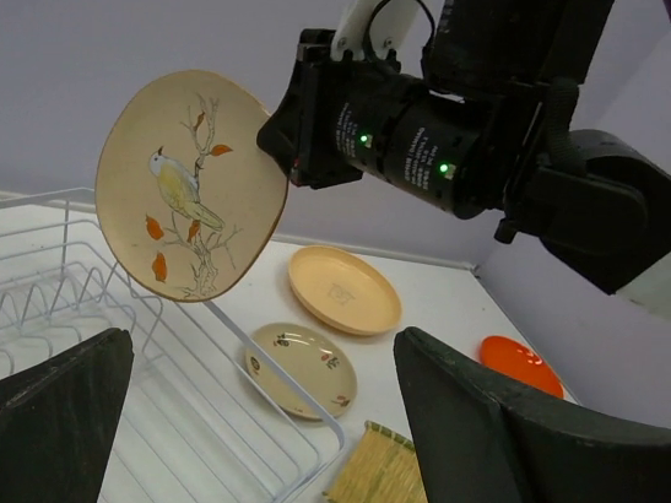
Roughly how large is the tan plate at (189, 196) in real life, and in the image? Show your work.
Real span ~ 19.8 cm
Opposite edges: (130, 274), (250, 94)
Span in the image = sqrt((250 - 130)**2 + (274 - 94)**2) = 216 px
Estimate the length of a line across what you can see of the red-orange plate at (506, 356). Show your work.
Real span ~ 14.3 cm
Opposite edges: (481, 345), (557, 378)
Span in the image = sqrt((557 - 481)**2 + (378 - 345)**2) = 83 px
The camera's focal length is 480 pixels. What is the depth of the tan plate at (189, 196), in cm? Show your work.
Distance = focal length * real span / span in the image = 480 * 19.8 / 216 = 44.0 cm
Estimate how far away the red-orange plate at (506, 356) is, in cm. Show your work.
Distance = focal length * real span / span in the image = 480 * 14.3 / 83 = 82.7 cm
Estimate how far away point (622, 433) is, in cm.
6.7
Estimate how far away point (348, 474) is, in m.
0.500
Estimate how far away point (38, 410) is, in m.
0.094
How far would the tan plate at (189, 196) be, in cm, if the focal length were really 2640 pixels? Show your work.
Distance = focal length * real span / span in the image = 2640 * 19.8 / 216 = 242.0 cm
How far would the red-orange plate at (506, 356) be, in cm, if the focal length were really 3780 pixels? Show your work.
Distance = focal length * real span / span in the image = 3780 * 14.3 / 83 = 651.3 cm
